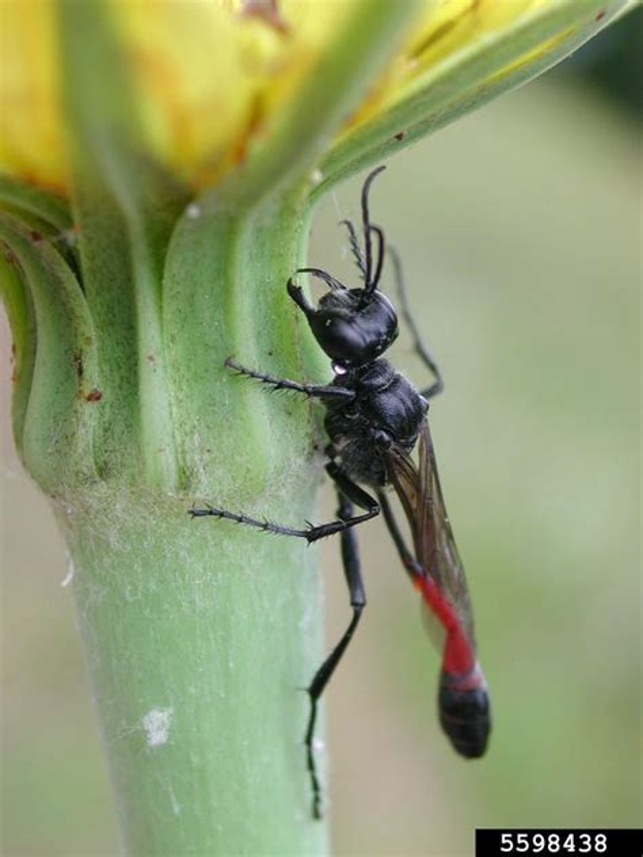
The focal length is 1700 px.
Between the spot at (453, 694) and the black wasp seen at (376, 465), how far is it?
approximately 1.2 centimeters
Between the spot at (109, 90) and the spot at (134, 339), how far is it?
approximately 0.9 centimeters
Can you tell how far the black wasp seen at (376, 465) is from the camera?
approximately 6.7 centimeters
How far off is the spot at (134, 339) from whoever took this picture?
approximately 4.8 centimeters
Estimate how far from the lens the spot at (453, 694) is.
approximately 7.3 centimeters
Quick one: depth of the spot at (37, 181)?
approximately 4.5 centimeters
